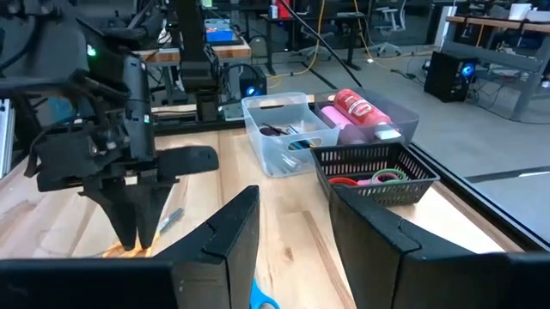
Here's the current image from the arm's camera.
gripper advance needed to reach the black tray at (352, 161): 342 mm
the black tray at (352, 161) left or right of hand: Right
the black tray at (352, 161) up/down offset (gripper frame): 125 mm down
